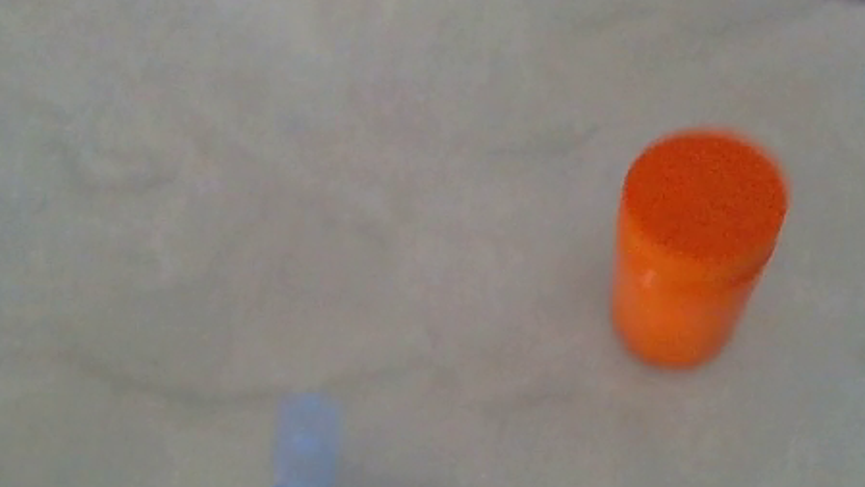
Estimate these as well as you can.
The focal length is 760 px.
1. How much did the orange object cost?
Can't tell from the photo.
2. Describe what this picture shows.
A blurry view from above shows an orange cylindrical object on a greyish surface, with part of a pale blue object at the bottom edge.
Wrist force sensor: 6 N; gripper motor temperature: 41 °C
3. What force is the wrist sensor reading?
6 N
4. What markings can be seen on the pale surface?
It has faint, darker wavy lines that look like creases or veins.
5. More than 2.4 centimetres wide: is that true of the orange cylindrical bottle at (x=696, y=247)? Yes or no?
Yes.
